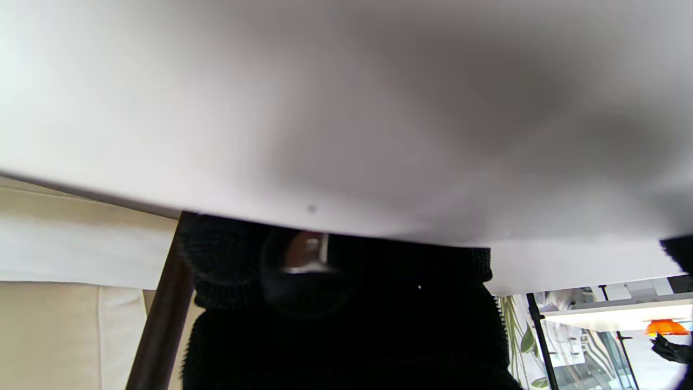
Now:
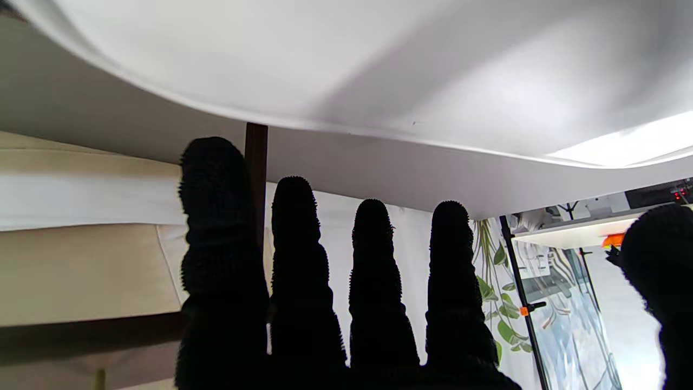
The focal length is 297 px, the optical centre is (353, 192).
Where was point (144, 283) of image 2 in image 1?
[60, 367]
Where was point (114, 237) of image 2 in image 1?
[39, 300]
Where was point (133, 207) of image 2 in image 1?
[77, 262]
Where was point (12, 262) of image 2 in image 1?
out of view
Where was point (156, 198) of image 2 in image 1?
[110, 252]
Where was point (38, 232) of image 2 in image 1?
out of view
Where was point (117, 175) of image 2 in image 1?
[67, 221]
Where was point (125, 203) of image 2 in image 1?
[68, 256]
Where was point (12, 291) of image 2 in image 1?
out of view
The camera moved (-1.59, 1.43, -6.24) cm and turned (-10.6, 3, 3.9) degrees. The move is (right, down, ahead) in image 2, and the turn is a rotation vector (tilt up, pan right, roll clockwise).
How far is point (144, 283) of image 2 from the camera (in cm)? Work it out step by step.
Match in image 1: (60, 367)
Lens distortion: too large to triangulate
Depth by eye ≈ 28.4 cm
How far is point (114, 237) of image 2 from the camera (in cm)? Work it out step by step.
Match in image 1: (39, 300)
Lens distortion: too large to triangulate
Depth by eye ≈ 28.5 cm
